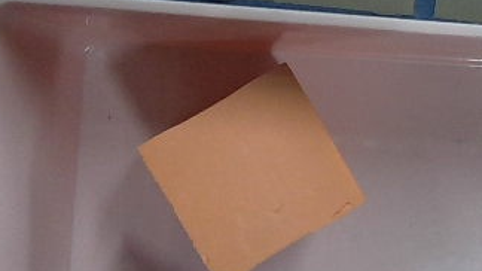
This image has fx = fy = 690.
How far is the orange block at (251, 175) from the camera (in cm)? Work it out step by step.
True size ≈ 6.2 cm
Edges: (179, 218), (326, 132)
Size in pixels = sqrt((326 - 179)^2 + (218 - 132)^2) = 170 px
Depth = focal length * true size / size in pixels = 690 * 6.2 / 170 = 25.2 cm
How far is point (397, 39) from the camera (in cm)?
24.8
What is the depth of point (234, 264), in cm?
25.4
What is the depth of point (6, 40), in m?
0.233
